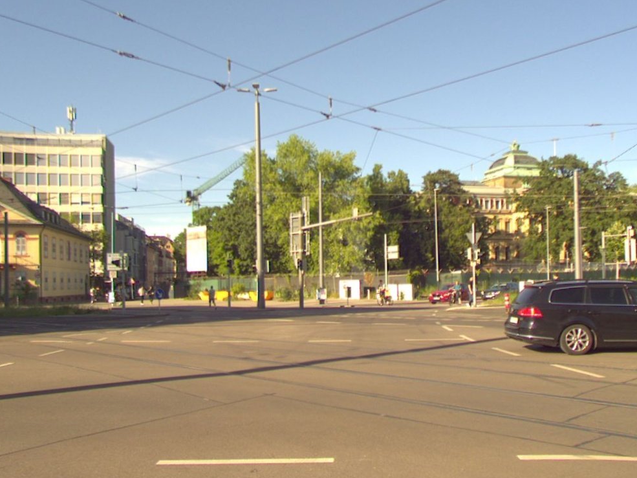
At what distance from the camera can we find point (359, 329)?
2143 cm

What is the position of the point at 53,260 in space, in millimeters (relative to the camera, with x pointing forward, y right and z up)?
(79482, -32720, -2671)

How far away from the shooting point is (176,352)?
15578 mm

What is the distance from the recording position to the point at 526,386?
9.12 metres

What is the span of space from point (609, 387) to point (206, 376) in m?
6.33

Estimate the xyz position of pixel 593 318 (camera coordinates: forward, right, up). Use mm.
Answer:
(12538, 5355, -1511)

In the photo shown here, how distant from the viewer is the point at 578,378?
995 cm

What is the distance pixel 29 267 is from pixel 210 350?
6462 cm

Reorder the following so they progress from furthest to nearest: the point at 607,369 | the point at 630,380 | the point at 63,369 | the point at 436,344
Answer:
the point at 436,344, the point at 63,369, the point at 607,369, the point at 630,380

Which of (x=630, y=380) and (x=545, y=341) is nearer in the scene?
(x=630, y=380)

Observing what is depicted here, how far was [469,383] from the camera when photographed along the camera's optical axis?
957 cm

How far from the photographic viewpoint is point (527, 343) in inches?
494

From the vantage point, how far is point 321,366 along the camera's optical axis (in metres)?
12.2

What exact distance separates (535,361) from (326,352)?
15.3ft

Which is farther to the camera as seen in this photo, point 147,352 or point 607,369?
point 147,352

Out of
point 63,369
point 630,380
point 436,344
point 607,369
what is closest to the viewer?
point 630,380

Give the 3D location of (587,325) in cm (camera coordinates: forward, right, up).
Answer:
(1251, 523, -163)

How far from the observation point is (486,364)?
462 inches

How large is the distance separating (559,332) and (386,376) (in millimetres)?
4071

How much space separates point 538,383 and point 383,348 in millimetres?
6023

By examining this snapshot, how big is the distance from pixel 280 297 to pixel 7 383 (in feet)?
205

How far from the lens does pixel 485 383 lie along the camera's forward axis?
9.45 m

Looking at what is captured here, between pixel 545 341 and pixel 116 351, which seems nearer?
pixel 545 341
